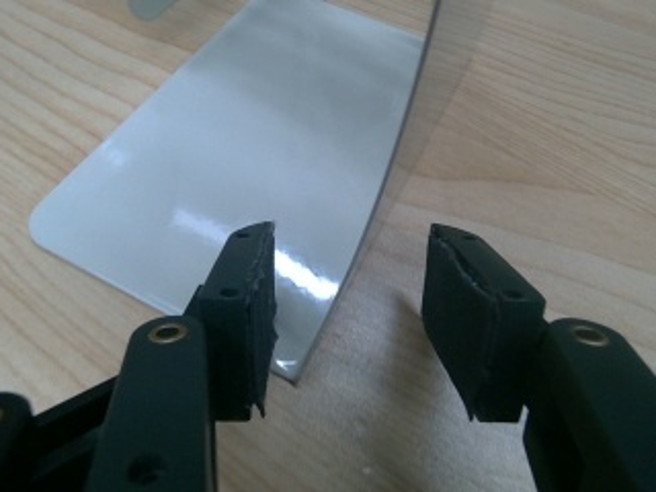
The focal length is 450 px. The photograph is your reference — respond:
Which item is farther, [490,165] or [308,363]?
[490,165]

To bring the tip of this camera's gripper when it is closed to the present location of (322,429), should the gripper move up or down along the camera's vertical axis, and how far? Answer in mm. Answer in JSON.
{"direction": "down", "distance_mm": 34}

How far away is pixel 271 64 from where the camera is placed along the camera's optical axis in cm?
15.8

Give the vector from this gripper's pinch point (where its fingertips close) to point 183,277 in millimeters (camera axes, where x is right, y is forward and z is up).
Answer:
(-43, 1, -2)

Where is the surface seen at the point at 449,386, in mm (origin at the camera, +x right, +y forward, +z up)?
(28, 105, -33)

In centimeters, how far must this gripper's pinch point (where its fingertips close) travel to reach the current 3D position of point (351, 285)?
0.5

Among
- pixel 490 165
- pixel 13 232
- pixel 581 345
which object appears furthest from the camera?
pixel 490 165

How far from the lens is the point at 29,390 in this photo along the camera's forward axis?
0.317 ft

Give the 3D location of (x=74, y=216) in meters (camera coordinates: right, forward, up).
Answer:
(-0.069, 0.120, 0.008)

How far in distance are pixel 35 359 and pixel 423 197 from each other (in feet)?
0.356

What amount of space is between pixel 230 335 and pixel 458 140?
0.107 m

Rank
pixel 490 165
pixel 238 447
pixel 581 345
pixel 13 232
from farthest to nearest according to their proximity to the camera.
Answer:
pixel 490 165
pixel 13 232
pixel 238 447
pixel 581 345

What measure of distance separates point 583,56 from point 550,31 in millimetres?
17

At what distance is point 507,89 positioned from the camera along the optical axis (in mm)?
161

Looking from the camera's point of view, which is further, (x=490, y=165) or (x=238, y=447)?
(x=490, y=165)

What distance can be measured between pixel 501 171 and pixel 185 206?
0.096 meters

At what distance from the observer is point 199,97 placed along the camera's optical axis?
0.482 ft

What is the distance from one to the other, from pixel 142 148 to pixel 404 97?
8.8cm

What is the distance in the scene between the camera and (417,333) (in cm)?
11.1

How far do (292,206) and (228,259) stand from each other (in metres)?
0.048

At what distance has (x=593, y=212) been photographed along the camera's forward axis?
5.31 inches

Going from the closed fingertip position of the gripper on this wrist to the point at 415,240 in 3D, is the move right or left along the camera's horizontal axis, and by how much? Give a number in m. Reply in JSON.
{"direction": "right", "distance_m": 0.019}

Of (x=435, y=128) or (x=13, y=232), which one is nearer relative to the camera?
(x=13, y=232)

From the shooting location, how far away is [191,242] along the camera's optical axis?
11.8cm

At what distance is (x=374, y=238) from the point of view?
0.124 metres

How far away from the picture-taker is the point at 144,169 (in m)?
0.130

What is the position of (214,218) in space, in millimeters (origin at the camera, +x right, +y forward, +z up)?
(-32, 123, 8)
